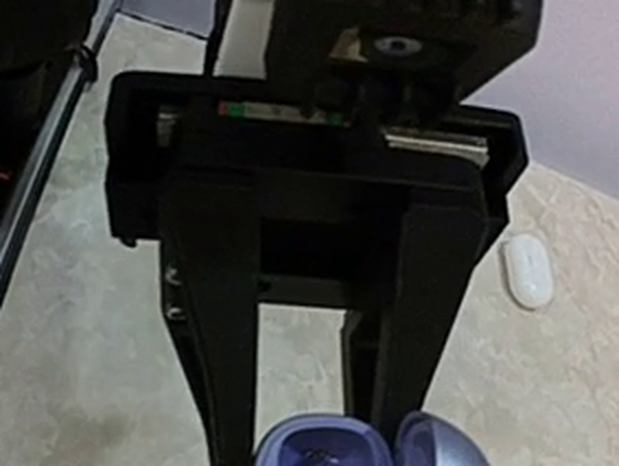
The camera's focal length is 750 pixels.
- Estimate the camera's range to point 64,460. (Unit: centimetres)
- It's about 38.4 centimetres away.
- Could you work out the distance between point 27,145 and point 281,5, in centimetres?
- roughly 42.1 centimetres
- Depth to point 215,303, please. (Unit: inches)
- Approximately 6.0 inches.
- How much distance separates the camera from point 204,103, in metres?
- It's roughly 0.165 metres from the lens.
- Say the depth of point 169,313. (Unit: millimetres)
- Maybe 186 millimetres.
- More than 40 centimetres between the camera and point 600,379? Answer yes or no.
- Yes.
